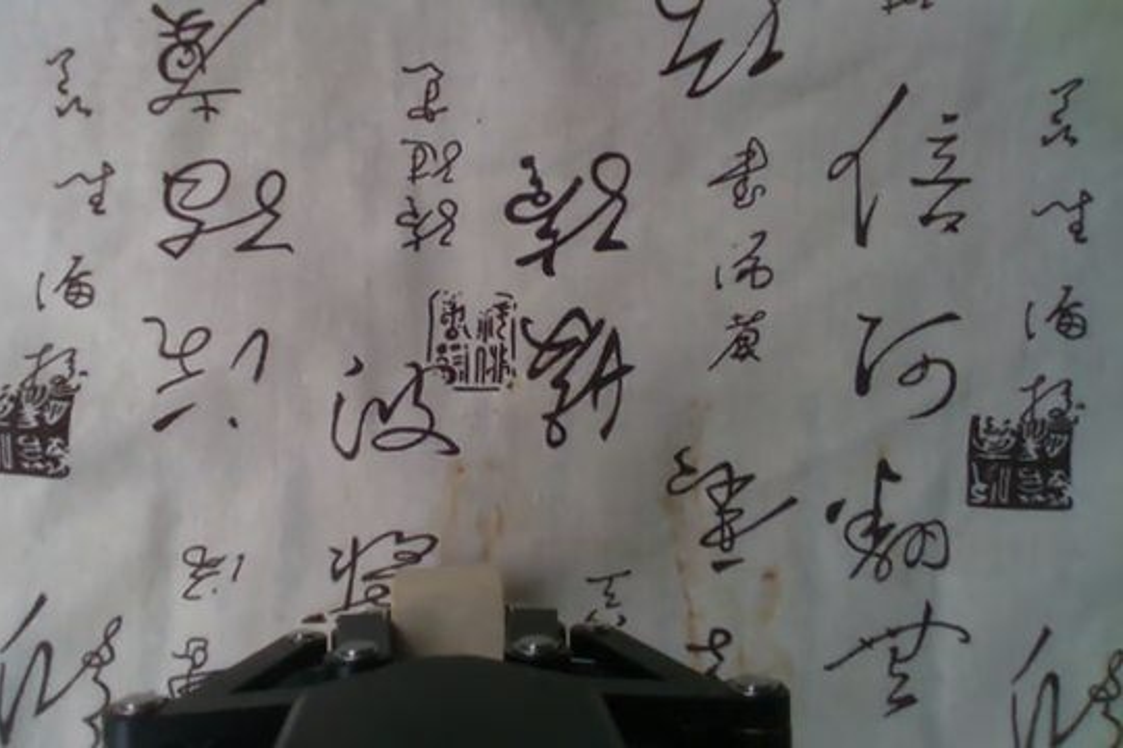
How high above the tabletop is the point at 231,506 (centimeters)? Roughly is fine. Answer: roughly 0 centimeters
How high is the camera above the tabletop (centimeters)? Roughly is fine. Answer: roughly 29 centimeters
